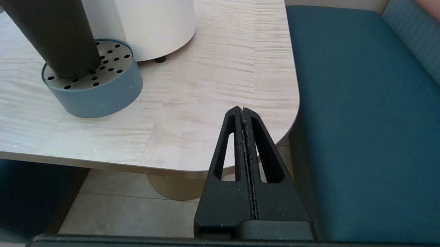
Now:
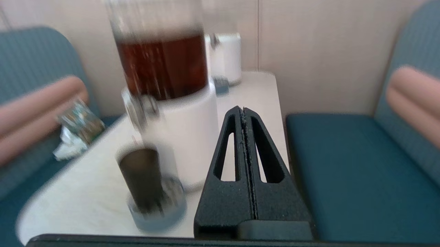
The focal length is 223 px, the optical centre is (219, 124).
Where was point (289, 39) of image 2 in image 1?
out of view
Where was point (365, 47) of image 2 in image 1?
out of view
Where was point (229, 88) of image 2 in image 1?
out of view
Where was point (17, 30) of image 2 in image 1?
out of view
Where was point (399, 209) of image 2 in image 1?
[396, 110]
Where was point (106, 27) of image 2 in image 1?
out of view
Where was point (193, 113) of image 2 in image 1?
out of view
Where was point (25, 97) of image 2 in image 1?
out of view
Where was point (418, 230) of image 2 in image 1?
[411, 130]
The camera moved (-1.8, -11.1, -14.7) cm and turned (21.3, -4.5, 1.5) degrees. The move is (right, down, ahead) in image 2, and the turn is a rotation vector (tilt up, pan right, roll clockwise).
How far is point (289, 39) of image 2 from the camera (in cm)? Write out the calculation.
Match in image 1: out of view, so can't triangulate
Depth ≈ 127.1 cm
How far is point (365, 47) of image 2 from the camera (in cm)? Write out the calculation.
Match in image 1: out of view, so can't triangulate
Depth ≈ 126.2 cm
